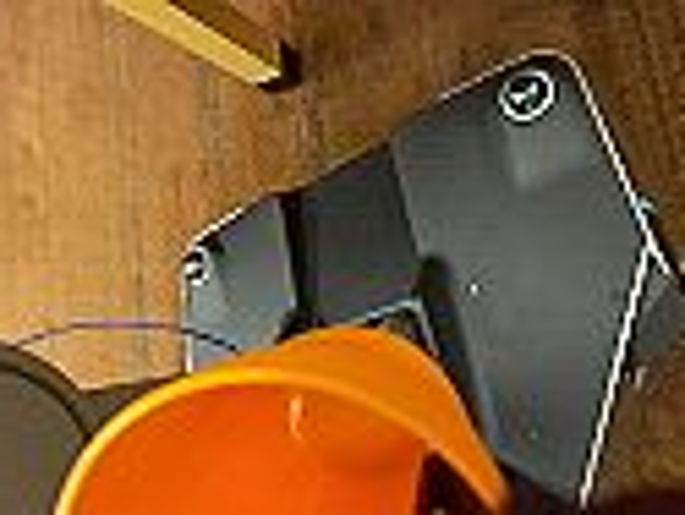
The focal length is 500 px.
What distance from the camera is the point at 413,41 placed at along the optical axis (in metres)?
0.901

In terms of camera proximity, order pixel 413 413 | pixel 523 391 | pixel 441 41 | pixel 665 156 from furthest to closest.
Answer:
pixel 441 41
pixel 665 156
pixel 523 391
pixel 413 413

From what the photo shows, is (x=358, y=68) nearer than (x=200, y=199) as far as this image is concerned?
Yes

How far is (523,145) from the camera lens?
0.505m

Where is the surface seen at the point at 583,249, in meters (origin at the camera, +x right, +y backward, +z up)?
(0.229, -0.452, 0.008)

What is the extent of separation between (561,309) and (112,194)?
129.1 cm

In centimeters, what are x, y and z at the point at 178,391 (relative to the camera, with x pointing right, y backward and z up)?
(-4.2, -13.1, -3.4)

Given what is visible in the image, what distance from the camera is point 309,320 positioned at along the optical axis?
65.9cm

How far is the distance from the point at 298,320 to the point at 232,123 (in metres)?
0.668

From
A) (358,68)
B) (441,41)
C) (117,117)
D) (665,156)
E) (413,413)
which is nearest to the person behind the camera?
(413,413)

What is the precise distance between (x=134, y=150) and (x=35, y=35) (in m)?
0.713

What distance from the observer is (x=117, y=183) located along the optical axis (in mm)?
1406

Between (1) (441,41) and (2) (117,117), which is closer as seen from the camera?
(1) (441,41)

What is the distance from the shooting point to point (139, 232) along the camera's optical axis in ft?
4.386

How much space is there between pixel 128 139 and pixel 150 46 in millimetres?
251

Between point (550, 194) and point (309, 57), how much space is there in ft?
2.347

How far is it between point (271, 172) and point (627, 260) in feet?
2.608

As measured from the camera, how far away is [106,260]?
141.9 cm

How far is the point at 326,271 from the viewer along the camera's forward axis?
0.676 metres

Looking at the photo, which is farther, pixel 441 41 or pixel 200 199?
pixel 200 199

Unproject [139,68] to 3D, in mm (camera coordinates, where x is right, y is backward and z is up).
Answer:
(-537, -1377, 507)

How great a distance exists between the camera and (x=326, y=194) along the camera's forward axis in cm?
71.7

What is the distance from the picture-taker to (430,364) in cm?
17.0
